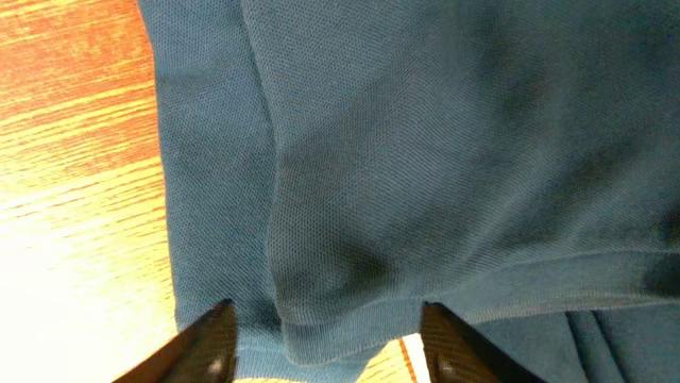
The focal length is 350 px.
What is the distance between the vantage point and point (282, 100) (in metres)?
0.116

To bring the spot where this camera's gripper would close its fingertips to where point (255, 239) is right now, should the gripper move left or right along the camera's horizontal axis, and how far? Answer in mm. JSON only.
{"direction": "left", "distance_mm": 31}

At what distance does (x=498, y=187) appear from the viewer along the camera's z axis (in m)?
0.125

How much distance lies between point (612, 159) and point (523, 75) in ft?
0.154

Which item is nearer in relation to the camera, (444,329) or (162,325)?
(444,329)

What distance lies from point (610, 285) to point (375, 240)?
97mm

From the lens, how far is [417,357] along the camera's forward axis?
156mm

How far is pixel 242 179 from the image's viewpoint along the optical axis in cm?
13.3

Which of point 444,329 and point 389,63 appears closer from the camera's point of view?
point 444,329

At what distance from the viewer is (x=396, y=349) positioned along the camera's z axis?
155mm

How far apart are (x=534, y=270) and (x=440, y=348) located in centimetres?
7.4

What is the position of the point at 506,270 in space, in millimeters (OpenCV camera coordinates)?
(65, 31, 132)

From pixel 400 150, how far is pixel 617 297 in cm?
10.6

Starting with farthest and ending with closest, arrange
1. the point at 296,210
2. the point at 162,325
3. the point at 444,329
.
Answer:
1. the point at 162,325
2. the point at 296,210
3. the point at 444,329

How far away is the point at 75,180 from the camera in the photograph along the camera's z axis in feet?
0.420

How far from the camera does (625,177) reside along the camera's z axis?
0.419 feet

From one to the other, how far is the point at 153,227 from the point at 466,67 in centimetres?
13.3

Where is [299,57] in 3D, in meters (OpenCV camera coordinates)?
(-0.012, -0.044, 0.114)

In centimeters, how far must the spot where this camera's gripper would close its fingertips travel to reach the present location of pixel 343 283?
2.1

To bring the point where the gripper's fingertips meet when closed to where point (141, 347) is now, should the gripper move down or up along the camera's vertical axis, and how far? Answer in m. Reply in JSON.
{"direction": "down", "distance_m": 0.027}

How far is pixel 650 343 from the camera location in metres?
0.138

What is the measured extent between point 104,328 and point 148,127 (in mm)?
80

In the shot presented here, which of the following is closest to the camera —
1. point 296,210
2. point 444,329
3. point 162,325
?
point 444,329

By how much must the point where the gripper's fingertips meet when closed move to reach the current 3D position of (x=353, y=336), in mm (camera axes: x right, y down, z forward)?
(6, 17, 27)

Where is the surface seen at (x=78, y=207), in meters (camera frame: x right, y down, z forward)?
(-0.097, 0.007, 0.129)

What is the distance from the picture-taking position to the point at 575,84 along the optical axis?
5.08 inches

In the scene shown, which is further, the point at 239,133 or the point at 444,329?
the point at 239,133
